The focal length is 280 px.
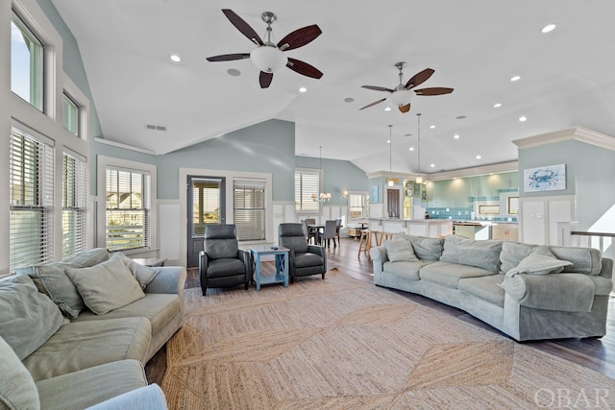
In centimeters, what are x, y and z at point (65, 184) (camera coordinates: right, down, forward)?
(-277, -23, 316)

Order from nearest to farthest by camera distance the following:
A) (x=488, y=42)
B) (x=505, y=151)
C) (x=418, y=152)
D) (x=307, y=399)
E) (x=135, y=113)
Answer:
(x=307, y=399), (x=488, y=42), (x=135, y=113), (x=505, y=151), (x=418, y=152)

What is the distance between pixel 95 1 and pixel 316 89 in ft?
10.0

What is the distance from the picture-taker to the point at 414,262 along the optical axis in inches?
162

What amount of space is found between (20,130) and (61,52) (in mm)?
1209

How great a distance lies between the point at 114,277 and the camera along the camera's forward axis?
245 cm

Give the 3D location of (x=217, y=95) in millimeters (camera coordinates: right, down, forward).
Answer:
(-1415, -1726, 4355)

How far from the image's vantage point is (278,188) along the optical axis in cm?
657

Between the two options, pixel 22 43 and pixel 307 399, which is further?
pixel 22 43

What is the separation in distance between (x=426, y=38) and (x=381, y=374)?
11.5ft

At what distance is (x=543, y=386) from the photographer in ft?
6.42

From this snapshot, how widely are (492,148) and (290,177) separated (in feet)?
19.7

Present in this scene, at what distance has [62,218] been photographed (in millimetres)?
2988

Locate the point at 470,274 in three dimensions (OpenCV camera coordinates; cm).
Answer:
(196, 83, 333)

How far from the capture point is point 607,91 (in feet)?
16.2

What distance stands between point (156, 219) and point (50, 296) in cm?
350

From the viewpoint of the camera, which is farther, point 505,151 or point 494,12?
point 505,151

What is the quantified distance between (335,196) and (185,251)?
22.7 ft

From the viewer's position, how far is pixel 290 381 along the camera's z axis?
80.8 inches

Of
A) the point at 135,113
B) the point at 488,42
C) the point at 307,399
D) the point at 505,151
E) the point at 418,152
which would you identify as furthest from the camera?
the point at 418,152

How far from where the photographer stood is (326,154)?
414 inches

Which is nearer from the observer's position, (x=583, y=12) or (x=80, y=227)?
(x=583, y=12)

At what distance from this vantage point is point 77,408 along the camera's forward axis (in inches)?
45.0
